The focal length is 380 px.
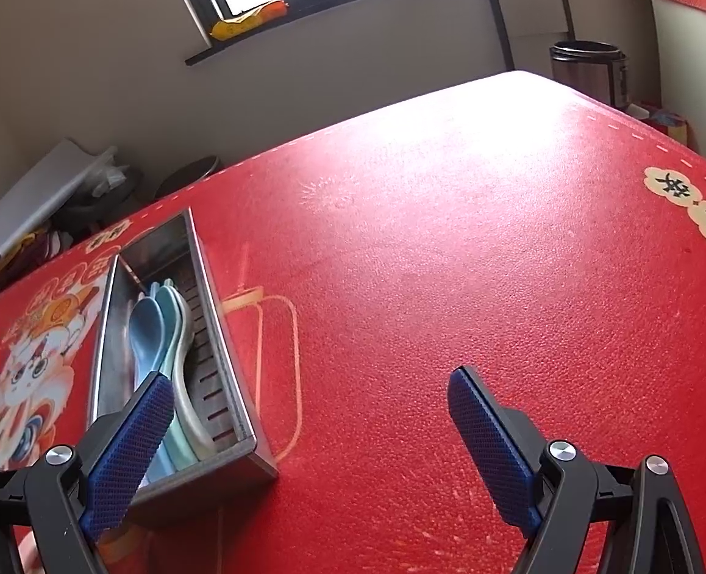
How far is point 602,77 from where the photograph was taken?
31.13 inches

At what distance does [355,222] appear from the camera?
11.83 inches

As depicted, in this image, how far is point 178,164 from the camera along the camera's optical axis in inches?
45.82

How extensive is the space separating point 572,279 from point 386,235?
0.137m

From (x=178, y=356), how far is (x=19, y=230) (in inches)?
35.36

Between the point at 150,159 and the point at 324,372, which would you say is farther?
the point at 150,159

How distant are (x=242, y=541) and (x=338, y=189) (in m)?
0.302

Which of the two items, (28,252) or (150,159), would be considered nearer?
(28,252)

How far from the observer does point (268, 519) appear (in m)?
0.144

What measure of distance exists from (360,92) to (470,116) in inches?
34.00

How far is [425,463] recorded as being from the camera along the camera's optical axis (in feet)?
0.484

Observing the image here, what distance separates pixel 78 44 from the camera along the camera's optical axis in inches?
32.12

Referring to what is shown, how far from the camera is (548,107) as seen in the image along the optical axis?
1.181 ft

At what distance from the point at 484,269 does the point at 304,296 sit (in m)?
0.119

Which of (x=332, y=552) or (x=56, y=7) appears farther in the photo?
(x=56, y=7)

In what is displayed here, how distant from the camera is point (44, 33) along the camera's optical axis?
2.427 ft

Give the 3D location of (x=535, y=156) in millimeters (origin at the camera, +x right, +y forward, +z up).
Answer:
(165, 294, 113)

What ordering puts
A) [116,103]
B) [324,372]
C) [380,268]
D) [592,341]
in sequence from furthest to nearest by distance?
[116,103], [380,268], [324,372], [592,341]

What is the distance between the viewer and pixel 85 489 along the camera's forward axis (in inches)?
2.23

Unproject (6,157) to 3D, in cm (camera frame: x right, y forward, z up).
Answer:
(-125.1, 87.7, 47.9)

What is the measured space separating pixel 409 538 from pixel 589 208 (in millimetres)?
233

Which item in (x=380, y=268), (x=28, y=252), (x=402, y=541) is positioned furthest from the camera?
(x=28, y=252)

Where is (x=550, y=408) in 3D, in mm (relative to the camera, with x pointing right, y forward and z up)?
(89, 145, -54)
